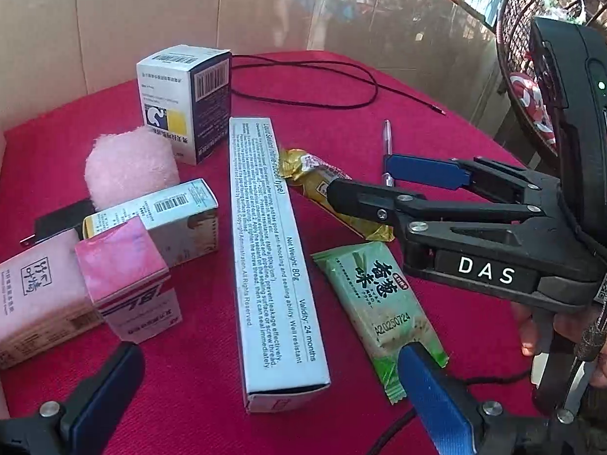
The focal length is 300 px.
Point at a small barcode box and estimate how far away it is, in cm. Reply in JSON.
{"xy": [182, 82], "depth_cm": 16.4}
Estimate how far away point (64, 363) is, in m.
0.120
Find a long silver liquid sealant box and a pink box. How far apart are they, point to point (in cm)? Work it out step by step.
Long silver liquid sealant box: pixel (280, 346), depth ≈ 10.1 cm
Pink box: pixel (125, 270), depth ≈ 10.5 cm
Offset across the image ≈ 6.4 cm
Depth offset = 10.5 − 10.1 = 0.4 cm
Distance = √(offset across the image² + depth offset²) = √(6.4² + 0.4²) = 6.4 cm
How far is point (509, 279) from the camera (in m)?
0.079
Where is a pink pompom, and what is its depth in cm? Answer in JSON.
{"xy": [127, 166], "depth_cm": 15.1}
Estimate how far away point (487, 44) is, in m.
0.999
